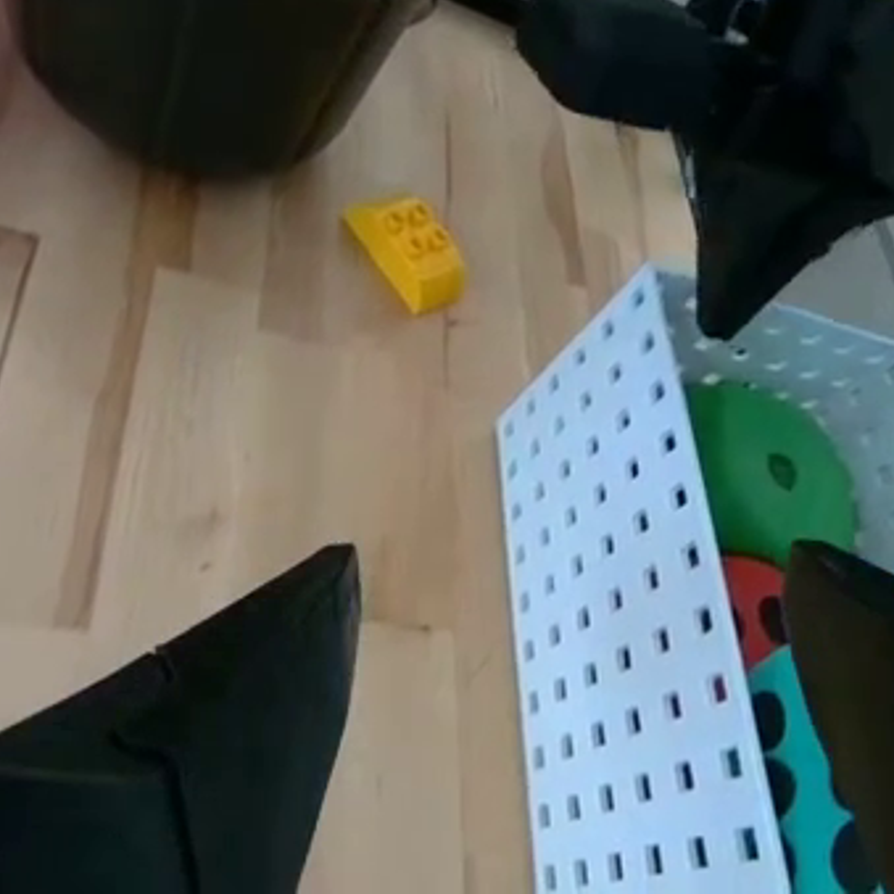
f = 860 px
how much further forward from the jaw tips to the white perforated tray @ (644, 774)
11.0 cm
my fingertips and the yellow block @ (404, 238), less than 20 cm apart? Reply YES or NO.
NO
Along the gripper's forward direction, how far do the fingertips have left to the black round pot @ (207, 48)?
24.2 cm
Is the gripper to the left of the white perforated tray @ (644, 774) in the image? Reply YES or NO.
YES
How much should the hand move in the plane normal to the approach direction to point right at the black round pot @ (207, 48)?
11.9 cm left and 8.0 cm up
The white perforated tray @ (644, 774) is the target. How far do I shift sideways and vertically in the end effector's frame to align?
3.2 cm right and 13.1 cm down
